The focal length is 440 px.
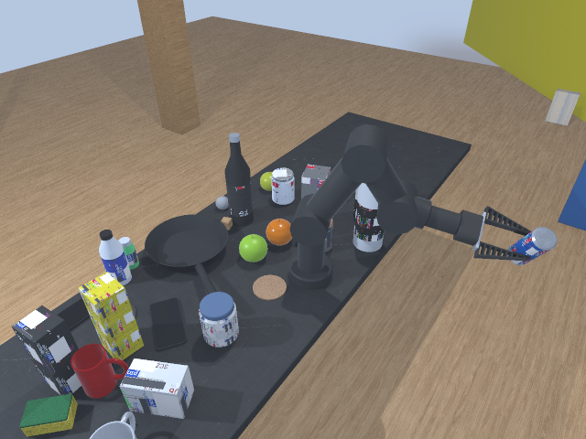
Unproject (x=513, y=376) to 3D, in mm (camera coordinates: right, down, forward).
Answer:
(851, 607, 1686)

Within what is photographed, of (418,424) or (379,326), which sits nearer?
(418,424)

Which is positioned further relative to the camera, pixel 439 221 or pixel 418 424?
pixel 418 424

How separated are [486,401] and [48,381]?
144.4 cm

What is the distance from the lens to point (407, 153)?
177.8cm

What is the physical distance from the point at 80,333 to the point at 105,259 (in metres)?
0.189

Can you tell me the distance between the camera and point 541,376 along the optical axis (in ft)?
5.531

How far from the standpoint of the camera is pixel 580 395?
1.621m

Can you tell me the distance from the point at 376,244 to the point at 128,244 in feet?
2.301

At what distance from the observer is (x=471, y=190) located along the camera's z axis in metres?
2.731

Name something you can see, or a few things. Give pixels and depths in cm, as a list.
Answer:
- jar (282,186): 143.4 cm
- box (112,315): 91.7 cm
- bottle (129,252): 120.2 cm

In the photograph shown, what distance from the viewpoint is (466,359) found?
1746 mm

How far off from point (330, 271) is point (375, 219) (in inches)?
7.76

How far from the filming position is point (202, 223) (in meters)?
1.367

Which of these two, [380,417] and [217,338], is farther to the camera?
[380,417]

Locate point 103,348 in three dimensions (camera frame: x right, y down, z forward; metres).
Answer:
(-0.394, 0.268, 0.904)

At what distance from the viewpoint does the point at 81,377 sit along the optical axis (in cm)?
87.5

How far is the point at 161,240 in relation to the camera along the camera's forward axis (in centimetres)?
132.2
